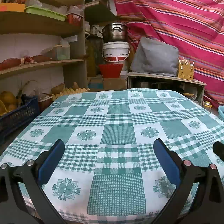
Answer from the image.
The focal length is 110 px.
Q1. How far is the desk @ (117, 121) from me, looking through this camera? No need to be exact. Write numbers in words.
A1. Thirty-two centimetres

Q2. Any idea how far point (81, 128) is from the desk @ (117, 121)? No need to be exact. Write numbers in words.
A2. Eleven centimetres

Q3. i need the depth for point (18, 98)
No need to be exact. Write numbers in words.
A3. Forty-nine centimetres

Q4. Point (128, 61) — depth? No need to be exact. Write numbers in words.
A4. One hundred eleven centimetres

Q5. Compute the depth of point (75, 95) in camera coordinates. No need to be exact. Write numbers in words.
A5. Fifty-six centimetres

